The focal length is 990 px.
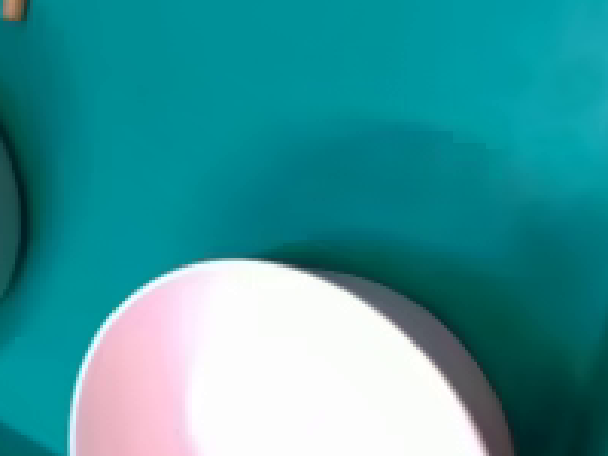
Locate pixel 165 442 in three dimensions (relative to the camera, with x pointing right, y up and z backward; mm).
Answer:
(-41, -62, -286)

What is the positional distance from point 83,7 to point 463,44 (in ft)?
0.403

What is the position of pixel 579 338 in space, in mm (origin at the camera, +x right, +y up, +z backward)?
(63, -26, -254)

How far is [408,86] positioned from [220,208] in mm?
68

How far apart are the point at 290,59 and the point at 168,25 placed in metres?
0.042

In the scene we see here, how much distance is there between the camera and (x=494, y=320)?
26.3 centimetres

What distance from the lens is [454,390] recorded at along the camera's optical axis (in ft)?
0.725

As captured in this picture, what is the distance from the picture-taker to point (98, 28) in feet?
1.004

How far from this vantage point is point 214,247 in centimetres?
29.8

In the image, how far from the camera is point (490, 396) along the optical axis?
252mm

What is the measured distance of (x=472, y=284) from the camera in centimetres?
26.4

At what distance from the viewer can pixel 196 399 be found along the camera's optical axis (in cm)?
28.9

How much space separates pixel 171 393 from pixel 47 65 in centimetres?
11.7

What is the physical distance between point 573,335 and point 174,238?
116mm

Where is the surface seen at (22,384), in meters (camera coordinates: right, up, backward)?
(-0.101, -0.056, -0.343)

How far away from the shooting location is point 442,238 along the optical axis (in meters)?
0.265

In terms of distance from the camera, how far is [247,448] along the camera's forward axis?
291mm
